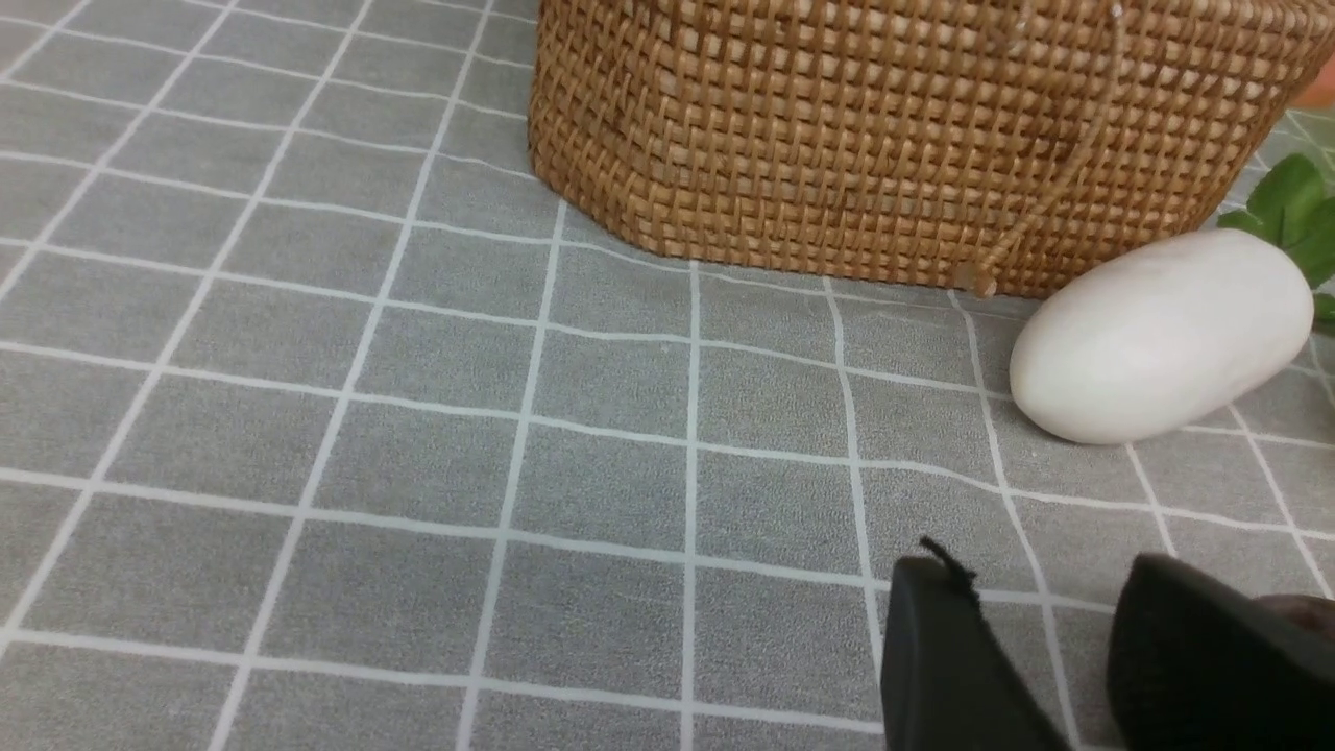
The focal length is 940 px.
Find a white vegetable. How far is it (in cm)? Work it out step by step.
Position in the image: (1180, 324)
Edges: (1121, 258), (1197, 417)
Span in the image = √((1197 - 1121)² + (417 - 258)²) = 176 px
Real span ≈ 5.4 cm
Depth = focal length · real span / span in the image = 940 · 5.4 / 176 = 28.8 cm
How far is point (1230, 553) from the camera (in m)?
0.285
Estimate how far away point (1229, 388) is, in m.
0.294
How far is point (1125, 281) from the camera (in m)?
0.292
